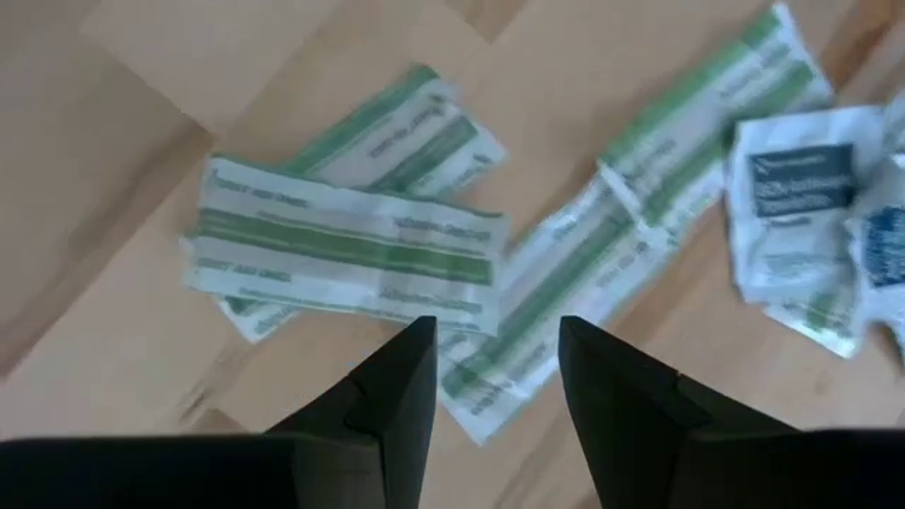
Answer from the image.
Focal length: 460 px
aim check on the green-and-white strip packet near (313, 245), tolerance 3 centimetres No
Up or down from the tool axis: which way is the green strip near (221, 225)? up
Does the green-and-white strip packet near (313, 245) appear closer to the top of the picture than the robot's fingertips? Yes
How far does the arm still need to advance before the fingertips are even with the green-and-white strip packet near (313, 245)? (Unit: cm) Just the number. 2.0
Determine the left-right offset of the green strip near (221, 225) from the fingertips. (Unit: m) 0.072 left
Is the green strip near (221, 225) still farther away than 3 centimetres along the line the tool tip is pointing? No
